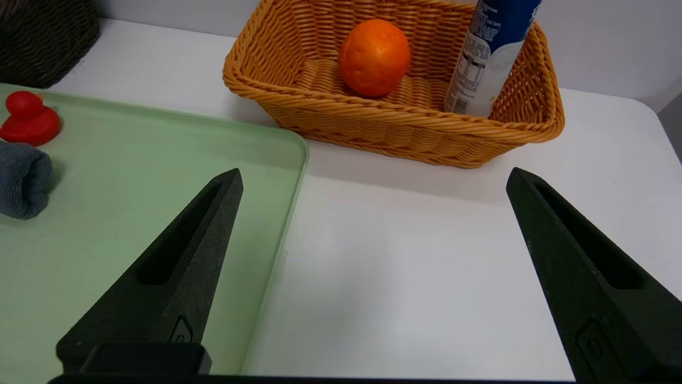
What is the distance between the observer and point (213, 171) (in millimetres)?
336

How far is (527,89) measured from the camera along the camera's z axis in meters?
0.334

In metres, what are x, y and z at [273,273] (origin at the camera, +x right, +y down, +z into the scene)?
(-0.057, 0.064, 0.278)

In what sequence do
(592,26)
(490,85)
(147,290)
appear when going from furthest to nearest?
(592,26) > (490,85) > (147,290)

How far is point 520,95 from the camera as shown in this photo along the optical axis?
343mm

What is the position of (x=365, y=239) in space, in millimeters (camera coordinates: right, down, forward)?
(19, 40, 307)

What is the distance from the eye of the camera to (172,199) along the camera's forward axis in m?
0.317

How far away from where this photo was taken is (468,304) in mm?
279

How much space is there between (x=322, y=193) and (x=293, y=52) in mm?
187

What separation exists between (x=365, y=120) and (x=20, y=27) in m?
0.352

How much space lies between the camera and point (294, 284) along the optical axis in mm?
281

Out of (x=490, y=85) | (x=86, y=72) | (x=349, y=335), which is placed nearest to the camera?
(x=349, y=335)

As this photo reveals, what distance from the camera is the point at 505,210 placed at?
0.332 m

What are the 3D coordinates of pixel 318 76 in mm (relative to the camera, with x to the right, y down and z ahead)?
(-30, -142, 415)

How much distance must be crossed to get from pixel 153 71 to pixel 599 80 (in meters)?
0.555

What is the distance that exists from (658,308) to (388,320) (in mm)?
217

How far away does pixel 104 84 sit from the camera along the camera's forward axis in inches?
15.90

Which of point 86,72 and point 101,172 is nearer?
point 101,172

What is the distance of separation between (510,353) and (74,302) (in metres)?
0.335

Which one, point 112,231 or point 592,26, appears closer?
point 112,231

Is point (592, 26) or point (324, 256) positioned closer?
point (324, 256)

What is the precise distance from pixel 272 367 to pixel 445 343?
129 mm

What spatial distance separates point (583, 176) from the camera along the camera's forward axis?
36.2 cm
